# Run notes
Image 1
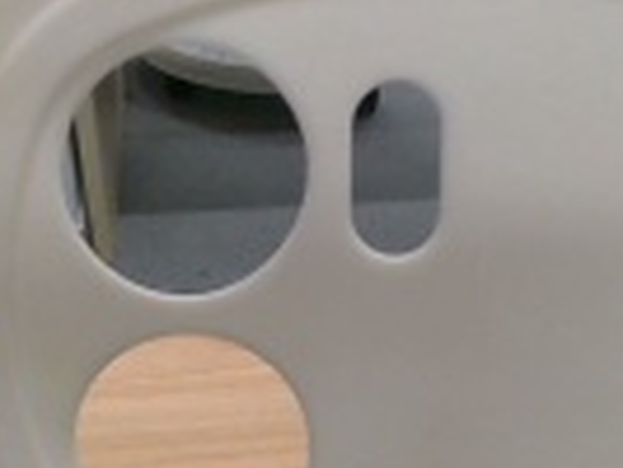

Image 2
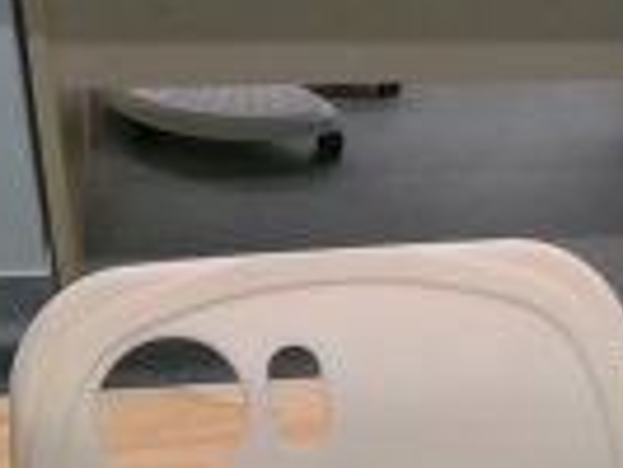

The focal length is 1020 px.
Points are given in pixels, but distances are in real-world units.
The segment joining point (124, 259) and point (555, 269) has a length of 1.470 meters.
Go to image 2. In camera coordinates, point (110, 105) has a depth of 1.981 meters.
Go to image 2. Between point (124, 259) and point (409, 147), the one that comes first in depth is point (124, 259).
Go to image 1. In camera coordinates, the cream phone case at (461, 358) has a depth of 0.076 meters.
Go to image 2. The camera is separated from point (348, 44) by 1.319 meters.
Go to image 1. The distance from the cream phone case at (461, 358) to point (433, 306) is 0.005 meters.
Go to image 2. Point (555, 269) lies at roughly 0.136 meters from the camera.
